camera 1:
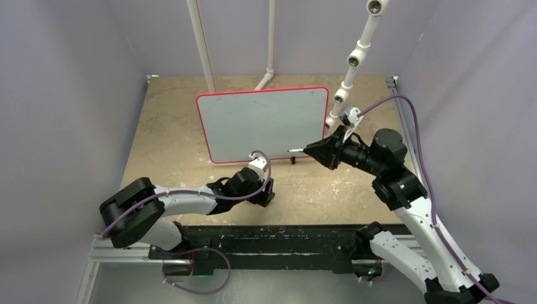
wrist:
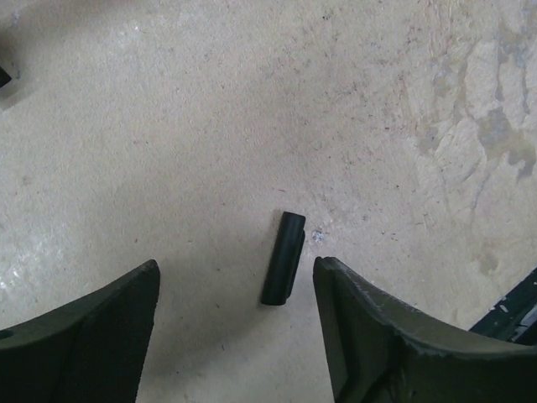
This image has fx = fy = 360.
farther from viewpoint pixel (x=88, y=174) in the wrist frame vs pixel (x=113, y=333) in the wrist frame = pixel (x=88, y=174) in the wrist frame
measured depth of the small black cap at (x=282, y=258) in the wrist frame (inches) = 6.5
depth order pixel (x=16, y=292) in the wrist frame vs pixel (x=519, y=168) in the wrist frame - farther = pixel (x=519, y=168) in the wrist frame
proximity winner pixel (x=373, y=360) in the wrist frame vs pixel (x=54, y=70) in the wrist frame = pixel (x=373, y=360) in the wrist frame
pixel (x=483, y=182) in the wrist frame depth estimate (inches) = 8.0
